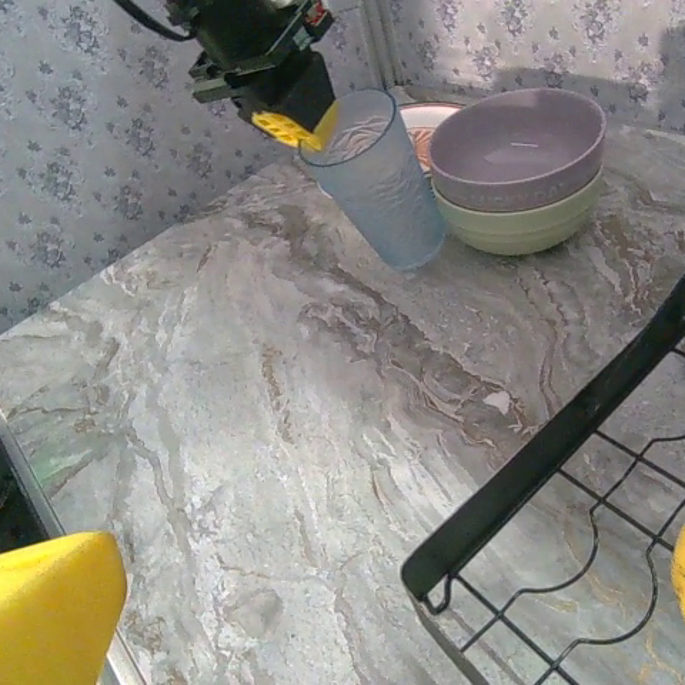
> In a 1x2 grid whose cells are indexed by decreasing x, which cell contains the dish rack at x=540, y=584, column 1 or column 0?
column 0
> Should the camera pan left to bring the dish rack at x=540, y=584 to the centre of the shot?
no
